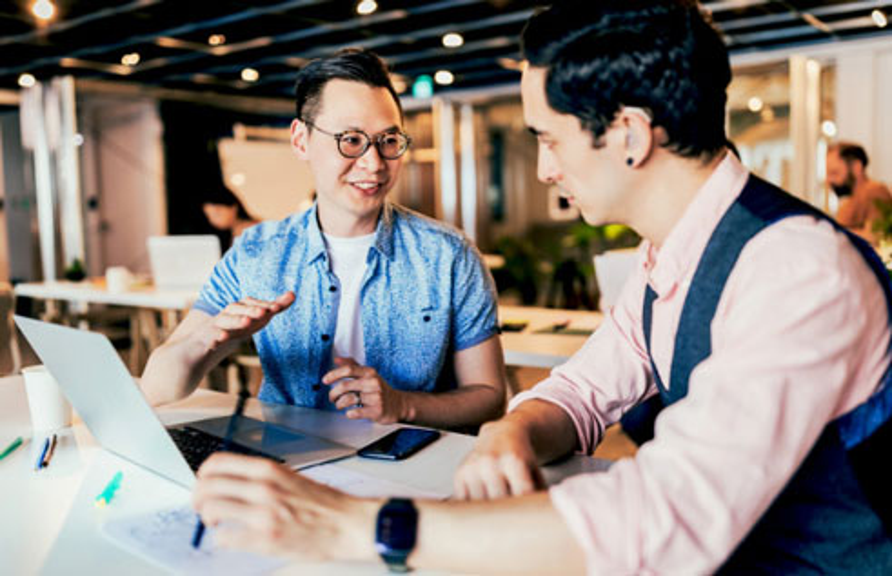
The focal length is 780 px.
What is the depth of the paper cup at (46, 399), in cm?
168.6
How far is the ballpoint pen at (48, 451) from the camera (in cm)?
150.8
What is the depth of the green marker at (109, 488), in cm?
124.3
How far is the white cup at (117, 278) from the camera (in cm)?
552.7
